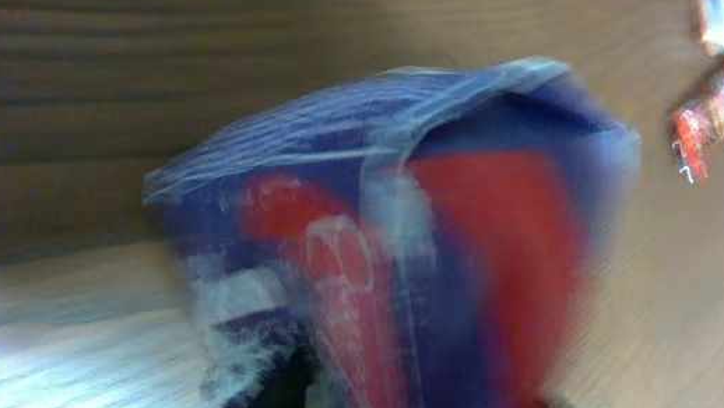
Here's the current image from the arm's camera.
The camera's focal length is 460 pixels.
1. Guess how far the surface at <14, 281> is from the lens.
12.3 cm from the camera.
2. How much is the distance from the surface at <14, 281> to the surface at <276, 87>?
Straight line: 9.6 cm.
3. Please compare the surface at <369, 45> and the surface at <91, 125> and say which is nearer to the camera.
The surface at <91, 125> is nearer.
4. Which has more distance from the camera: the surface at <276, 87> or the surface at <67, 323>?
My answer is the surface at <276, 87>.
